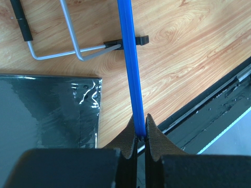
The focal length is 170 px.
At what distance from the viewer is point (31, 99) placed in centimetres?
25.3

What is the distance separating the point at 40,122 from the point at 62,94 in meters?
0.05

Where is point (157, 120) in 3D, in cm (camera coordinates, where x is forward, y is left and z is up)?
(36.3, -6.9, -5.7)

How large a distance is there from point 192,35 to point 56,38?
0.26 meters

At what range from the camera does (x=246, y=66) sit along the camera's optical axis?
433 millimetres

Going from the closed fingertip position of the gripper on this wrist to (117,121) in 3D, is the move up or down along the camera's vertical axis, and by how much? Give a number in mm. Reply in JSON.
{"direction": "down", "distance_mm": 32}

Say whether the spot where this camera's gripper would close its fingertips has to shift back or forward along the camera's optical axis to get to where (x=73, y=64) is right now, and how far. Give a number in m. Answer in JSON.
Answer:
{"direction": "forward", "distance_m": 0.123}

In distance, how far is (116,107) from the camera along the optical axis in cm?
31.8

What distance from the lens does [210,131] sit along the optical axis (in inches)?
17.16

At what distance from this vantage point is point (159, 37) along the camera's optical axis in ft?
1.02

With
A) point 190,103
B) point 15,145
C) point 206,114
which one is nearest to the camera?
point 15,145

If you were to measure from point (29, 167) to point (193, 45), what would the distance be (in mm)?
372

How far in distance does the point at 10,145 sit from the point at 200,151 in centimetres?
41.8

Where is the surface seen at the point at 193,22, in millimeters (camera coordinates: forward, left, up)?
(332, -139, 146)

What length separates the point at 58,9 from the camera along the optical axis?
0.24m

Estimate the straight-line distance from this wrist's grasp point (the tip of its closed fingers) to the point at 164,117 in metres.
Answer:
0.23

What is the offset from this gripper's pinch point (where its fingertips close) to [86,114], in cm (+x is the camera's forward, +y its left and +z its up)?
(13.9, 7.9, -1.3)

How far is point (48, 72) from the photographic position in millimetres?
261

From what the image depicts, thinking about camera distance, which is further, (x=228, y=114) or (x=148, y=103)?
(x=228, y=114)

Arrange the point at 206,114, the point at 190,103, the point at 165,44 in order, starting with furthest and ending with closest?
the point at 206,114 > the point at 190,103 > the point at 165,44

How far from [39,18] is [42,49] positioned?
0.134ft

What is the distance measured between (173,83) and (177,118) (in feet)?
0.29

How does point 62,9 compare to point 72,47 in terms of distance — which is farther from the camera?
point 72,47

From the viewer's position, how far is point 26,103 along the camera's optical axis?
253mm

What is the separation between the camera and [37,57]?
25.1 cm

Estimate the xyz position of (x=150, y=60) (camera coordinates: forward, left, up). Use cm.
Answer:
(31.9, -4.9, 6.3)

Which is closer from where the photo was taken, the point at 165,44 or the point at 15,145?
the point at 15,145
